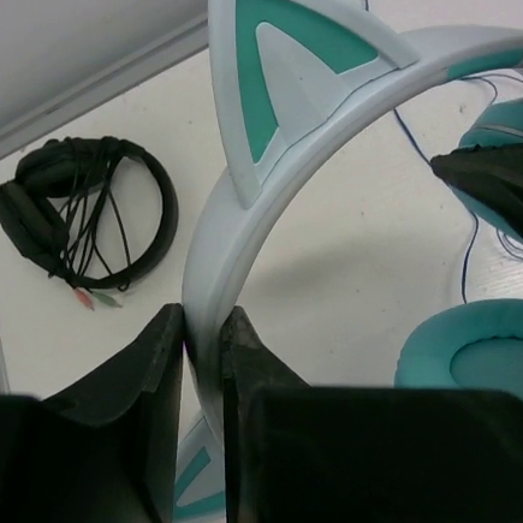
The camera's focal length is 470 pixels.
A tight bounding box around the headphones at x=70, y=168 must grow to also include the cat ear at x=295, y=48. Which side edge has to be pushed outward, the right or left one?
right

If the image were rotated 90 degrees counterclockwise, would the cat ear be above or below the headphones?
above

